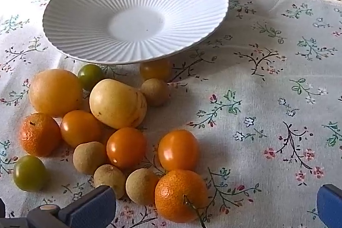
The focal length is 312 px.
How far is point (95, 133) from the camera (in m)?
0.233
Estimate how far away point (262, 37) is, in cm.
33.9
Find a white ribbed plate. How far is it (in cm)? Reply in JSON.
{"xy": [135, 21], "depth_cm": 33.8}
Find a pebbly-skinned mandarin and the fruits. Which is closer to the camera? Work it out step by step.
Pebbly-skinned mandarin: pixel (180, 195), depth ~ 19.3 cm
Fruits: pixel (126, 148), depth ~ 22.0 cm
Comparison: 19.3 < 22.0
Answer: pebbly-skinned mandarin
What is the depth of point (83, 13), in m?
0.320
